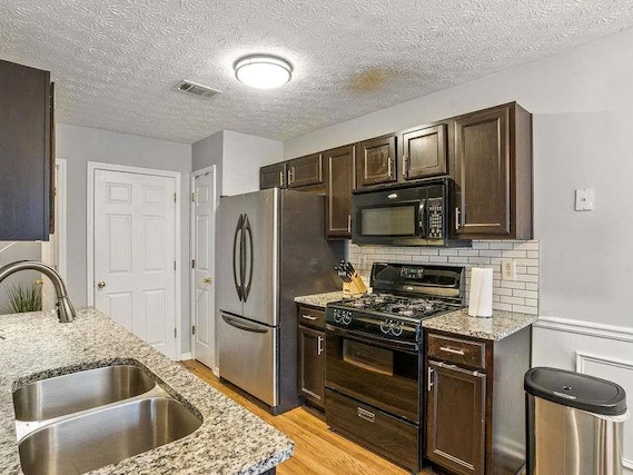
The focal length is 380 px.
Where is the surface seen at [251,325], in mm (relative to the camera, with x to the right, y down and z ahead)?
(-541, 736, 3193)

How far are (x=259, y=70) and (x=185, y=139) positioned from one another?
84.0 inches

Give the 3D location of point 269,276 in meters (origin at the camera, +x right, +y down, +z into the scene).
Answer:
(-0.37, 0.31, 3.02)

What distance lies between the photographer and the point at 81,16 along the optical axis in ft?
6.08

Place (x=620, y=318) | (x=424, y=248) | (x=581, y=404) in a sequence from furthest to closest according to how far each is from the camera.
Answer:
(x=424, y=248) > (x=620, y=318) > (x=581, y=404)

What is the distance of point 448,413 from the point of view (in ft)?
6.93

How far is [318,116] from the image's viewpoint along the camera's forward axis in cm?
340

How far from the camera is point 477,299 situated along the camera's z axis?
2.32m

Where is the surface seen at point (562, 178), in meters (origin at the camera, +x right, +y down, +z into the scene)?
(1.44, -0.35, 2.24)

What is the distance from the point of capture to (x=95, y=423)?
1.16m

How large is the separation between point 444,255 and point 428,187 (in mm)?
630

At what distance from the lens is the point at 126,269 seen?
392 centimetres

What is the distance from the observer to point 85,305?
366 cm

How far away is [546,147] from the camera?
7.56 ft

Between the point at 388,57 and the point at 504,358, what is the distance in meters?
1.85

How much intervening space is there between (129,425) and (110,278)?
299 centimetres

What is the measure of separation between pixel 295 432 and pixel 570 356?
1838 mm

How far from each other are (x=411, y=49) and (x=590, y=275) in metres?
1.62

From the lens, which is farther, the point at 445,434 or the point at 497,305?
the point at 497,305

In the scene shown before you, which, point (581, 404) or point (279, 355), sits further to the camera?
point (279, 355)

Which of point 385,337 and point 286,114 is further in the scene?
point 286,114

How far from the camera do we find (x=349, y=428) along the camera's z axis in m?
2.59

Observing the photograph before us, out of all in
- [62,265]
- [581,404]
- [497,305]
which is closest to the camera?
[581,404]
